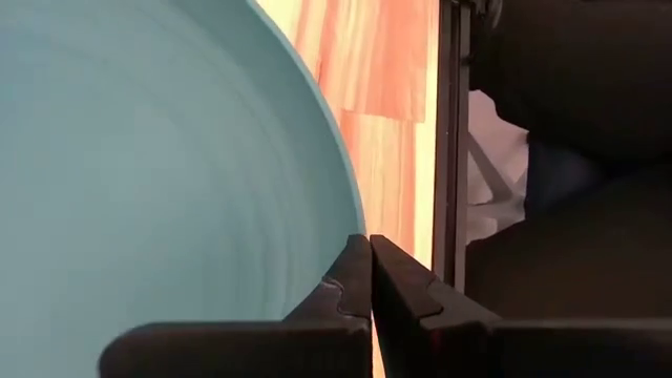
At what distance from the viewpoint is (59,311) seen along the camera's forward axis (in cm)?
13.2

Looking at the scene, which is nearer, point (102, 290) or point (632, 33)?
point (102, 290)

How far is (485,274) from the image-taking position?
0.421 metres

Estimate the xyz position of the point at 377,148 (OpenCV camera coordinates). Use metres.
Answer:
(0.020, -0.023, 0.174)

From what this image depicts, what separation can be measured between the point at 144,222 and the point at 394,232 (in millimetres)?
113

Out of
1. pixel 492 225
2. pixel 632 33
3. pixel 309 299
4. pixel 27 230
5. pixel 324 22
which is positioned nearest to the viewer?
pixel 309 299

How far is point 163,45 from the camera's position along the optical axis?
0.137 metres

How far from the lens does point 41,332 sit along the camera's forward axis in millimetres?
130

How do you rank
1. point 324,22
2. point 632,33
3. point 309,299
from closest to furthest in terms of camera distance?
1. point 309,299
2. point 324,22
3. point 632,33

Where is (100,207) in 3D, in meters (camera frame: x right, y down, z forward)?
(-0.097, 0.006, 0.137)

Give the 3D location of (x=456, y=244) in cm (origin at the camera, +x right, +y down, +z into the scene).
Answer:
(6.3, 2.8, 18.2)

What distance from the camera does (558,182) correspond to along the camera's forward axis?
0.564 m

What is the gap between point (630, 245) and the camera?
414 mm

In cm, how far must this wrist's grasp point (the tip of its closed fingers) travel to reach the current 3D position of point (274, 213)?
5.3

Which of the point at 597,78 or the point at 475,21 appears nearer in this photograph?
the point at 475,21

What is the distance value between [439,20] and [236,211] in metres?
0.158

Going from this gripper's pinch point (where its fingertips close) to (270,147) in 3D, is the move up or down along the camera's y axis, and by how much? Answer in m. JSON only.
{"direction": "up", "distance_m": 0.038}

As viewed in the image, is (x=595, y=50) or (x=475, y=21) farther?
(x=595, y=50)

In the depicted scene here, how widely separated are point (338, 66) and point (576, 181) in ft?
1.797

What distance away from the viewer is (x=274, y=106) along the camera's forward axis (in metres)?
0.140

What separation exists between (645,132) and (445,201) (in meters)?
0.475

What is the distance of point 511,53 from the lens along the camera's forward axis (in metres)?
0.491

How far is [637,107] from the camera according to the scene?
17.98 inches

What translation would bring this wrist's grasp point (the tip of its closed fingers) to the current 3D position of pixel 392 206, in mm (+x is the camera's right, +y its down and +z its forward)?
(17, -12, 63)

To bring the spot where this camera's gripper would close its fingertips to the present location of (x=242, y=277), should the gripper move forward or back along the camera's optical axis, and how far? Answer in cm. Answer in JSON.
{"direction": "forward", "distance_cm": 3.5}

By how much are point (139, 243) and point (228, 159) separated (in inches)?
1.98

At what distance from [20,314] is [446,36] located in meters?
0.240
